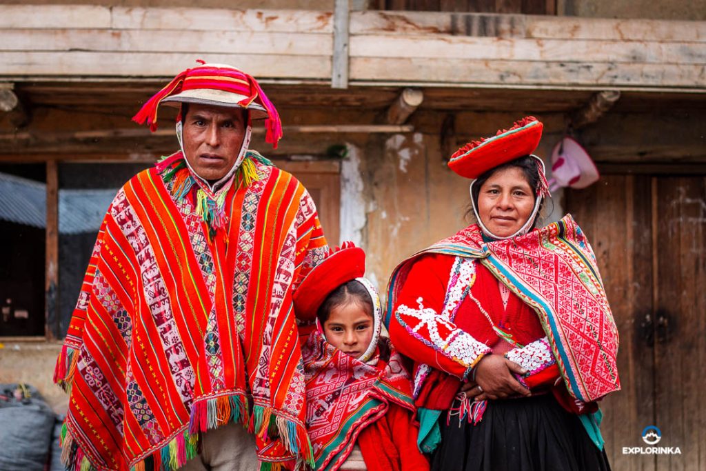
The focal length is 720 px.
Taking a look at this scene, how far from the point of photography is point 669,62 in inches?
192

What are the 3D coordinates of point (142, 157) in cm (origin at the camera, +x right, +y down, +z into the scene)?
(-160, -59, 546)

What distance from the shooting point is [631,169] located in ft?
18.9

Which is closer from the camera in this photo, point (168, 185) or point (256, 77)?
point (168, 185)

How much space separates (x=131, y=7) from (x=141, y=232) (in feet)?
8.94

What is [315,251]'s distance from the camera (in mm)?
2725

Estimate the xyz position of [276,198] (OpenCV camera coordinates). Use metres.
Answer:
(-0.28, -0.14, 2.61)

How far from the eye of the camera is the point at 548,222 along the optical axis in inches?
219

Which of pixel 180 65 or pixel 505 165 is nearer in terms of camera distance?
pixel 505 165

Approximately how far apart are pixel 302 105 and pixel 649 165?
2831 mm

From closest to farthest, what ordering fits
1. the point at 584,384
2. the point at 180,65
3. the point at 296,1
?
the point at 584,384 < the point at 180,65 < the point at 296,1

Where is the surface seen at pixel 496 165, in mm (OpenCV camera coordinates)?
(526, -255, 2627)

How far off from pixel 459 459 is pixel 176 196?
1.34 meters

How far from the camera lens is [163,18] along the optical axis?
4695 millimetres

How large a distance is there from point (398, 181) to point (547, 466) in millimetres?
3321

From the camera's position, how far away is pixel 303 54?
466 centimetres

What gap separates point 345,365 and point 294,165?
10.0 feet

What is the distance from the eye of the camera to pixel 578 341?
2.39 metres

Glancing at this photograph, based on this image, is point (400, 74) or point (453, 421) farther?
point (400, 74)

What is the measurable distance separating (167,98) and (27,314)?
142 inches

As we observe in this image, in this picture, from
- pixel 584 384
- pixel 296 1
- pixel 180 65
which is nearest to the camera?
pixel 584 384

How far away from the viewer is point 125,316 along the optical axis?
101 inches

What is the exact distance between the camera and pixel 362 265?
281 centimetres
